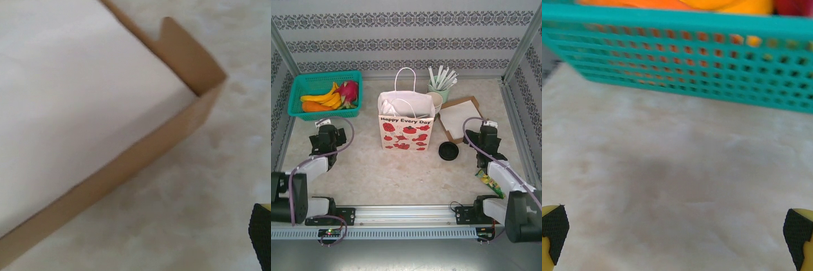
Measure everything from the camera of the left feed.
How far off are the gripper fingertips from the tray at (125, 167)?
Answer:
about 6.6 cm
